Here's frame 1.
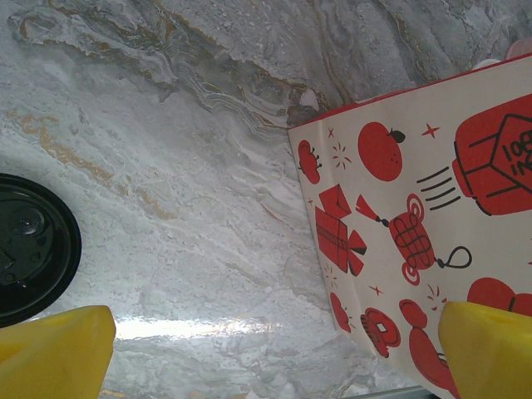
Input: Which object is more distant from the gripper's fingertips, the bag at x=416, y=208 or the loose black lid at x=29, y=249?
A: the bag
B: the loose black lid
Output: B
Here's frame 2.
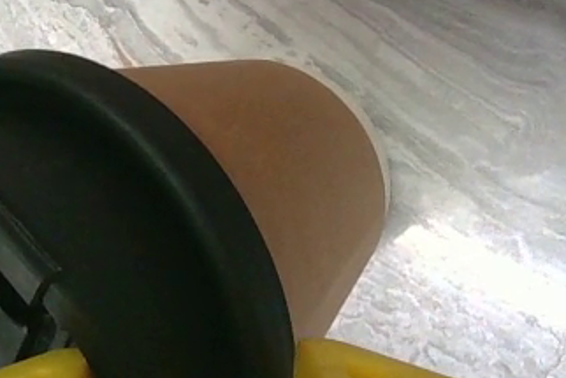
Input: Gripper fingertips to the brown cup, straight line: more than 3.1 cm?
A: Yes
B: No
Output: A
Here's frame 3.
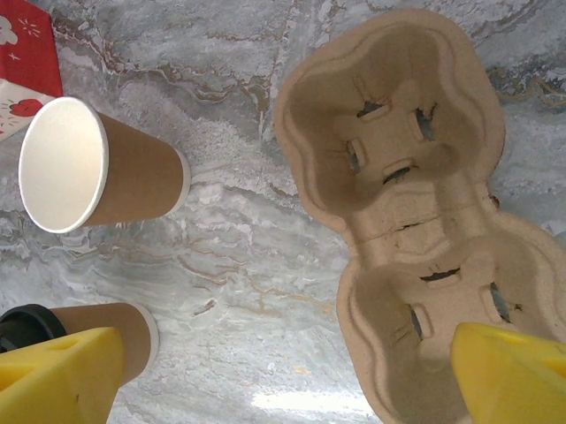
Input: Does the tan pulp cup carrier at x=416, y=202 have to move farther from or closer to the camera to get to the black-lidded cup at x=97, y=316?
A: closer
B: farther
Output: B
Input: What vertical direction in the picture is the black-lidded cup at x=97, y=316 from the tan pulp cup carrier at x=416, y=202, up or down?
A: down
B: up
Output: A
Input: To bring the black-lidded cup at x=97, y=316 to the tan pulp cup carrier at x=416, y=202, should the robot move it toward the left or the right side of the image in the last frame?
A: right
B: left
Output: A
